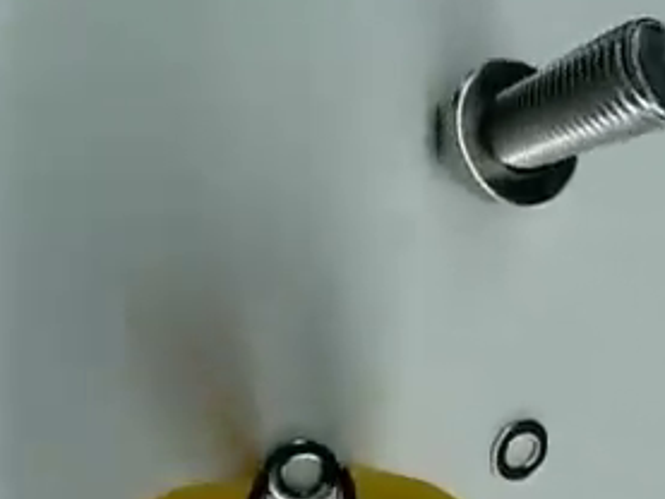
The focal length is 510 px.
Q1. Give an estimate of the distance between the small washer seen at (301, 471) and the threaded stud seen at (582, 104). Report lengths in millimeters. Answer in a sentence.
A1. The direct distance between the small washer seen at (301, 471) and the threaded stud seen at (582, 104) works out to 108 mm.

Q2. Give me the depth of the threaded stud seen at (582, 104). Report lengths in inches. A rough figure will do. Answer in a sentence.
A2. The distance from the camera to the threaded stud seen at (582, 104) is 3 in.

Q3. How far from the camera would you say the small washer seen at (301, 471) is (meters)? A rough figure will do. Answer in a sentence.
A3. The small washer seen at (301, 471) is at a depth of 0.12 m.

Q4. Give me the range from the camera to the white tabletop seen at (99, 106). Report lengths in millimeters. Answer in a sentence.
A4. In this image, the depth of the white tabletop seen at (99, 106) is roughly 115 mm.

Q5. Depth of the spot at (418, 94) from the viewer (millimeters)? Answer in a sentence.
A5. The spot at (418, 94) has a depth from the camera of 131 mm.

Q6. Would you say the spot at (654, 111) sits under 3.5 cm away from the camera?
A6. No.

